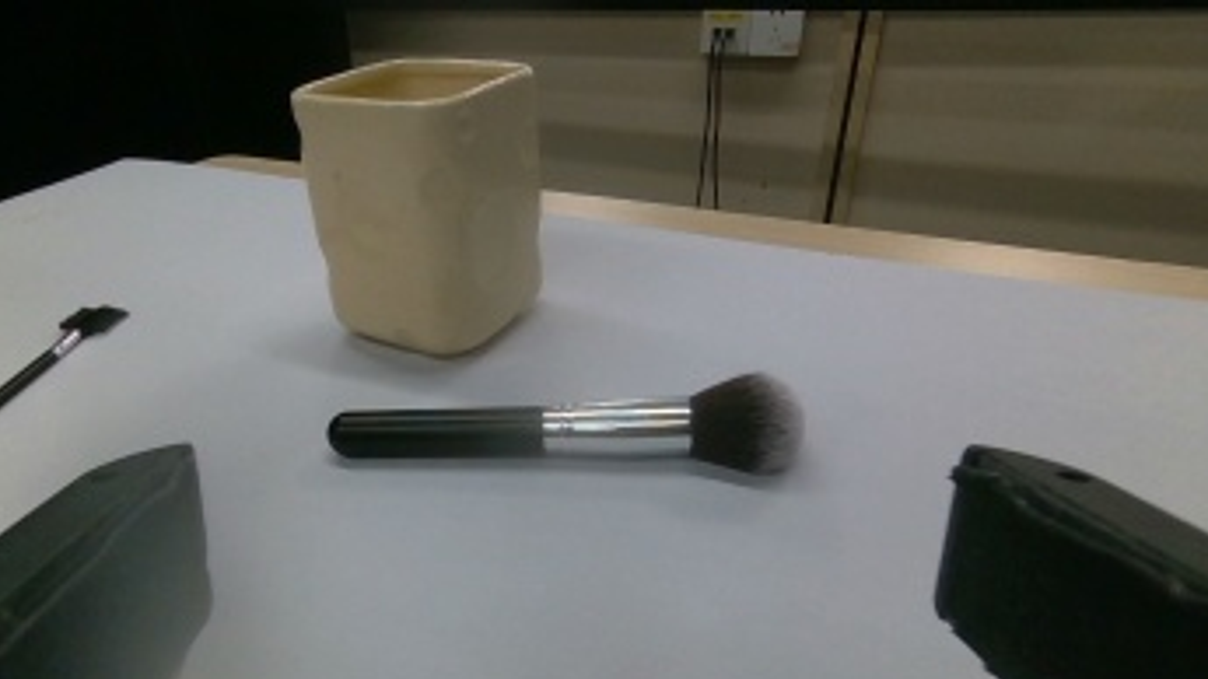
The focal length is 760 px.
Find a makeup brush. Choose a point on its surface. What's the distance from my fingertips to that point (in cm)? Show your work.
Where the fingertips would meet: pixel (562, 476), depth ≈ 11.2 cm
Makeup brush: pixel (737, 421), depth ≈ 25.0 cm
Ahead = object depth - fingertip depth = 25.0 - 11.2 = 13.8 cm
Right of the fingertips ≈ 6.9 cm
Down from the fingertips ≈ -0.8 cm
Total distance = √(ahead² + right² + down²) = √(13.8² + 6.9² + (-0.8)²) = 15.4 cm
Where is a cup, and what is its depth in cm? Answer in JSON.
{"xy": [418, 131], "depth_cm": 27.2}
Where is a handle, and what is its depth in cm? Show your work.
Pixel: (456, 432)
Edge pixels: (330, 434), (540, 434)
Size in the image = 540 - 330 = 210 px
True size ≈ 7.6 cm
Depth = focal length × true size / size in the image = 760 × 7.6 / 210 = 27.5 cm
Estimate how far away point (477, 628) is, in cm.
21.0
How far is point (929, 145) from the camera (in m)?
1.304
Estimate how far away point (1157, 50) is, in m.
1.099
